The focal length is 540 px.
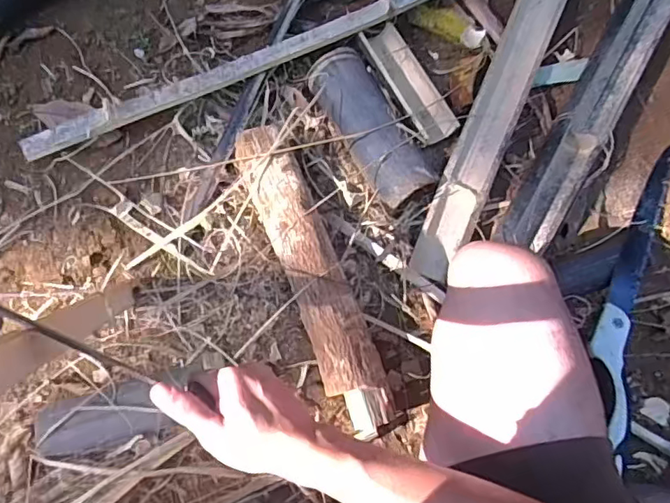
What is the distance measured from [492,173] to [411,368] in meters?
0.31

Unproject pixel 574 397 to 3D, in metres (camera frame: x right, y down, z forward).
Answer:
(0.212, 0.129, 0.488)

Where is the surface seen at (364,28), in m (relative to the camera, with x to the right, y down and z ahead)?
(0.045, -0.343, 0.831)

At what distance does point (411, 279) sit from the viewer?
0.77 metres

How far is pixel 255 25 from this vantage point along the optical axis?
0.85 meters

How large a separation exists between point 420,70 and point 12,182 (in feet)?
2.07

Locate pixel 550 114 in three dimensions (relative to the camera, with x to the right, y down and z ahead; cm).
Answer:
(33.0, -21.0, 83.5)

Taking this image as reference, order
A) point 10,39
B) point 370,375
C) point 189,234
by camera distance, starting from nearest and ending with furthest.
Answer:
point 370,375, point 189,234, point 10,39

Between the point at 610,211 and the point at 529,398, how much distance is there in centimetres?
44.6

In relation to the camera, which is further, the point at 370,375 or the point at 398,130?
the point at 398,130

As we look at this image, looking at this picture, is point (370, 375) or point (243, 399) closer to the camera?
point (243, 399)

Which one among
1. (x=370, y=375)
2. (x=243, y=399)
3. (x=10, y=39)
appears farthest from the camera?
(x=10, y=39)

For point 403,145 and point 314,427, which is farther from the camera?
point 403,145

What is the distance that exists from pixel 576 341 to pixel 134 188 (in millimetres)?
613

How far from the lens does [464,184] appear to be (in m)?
0.80

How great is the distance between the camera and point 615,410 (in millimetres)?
694

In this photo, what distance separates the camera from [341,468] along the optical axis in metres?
0.43

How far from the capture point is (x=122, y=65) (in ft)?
2.77

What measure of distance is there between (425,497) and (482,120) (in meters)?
0.59

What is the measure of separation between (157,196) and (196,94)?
0.532 ft

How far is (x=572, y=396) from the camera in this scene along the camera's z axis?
485 millimetres

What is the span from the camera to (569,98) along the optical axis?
842 millimetres

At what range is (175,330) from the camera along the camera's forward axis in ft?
2.41
